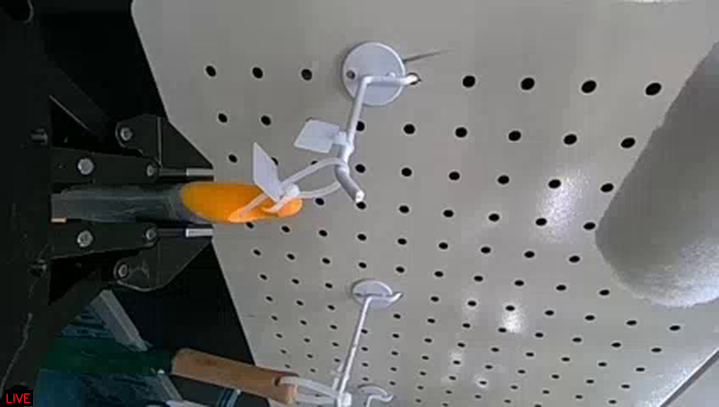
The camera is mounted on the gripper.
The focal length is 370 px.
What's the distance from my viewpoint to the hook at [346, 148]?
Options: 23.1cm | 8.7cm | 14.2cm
14.2cm
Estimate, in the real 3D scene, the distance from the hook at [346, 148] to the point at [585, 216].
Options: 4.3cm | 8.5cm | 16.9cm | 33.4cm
16.9cm
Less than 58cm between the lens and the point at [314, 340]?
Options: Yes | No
Yes
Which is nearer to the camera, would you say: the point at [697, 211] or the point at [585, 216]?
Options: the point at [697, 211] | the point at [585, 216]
the point at [697, 211]
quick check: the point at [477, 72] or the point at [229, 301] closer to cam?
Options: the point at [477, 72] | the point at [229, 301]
the point at [477, 72]
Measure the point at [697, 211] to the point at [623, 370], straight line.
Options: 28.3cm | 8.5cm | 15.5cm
28.3cm
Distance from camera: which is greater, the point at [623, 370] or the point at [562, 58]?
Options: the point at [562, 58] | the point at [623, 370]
the point at [623, 370]
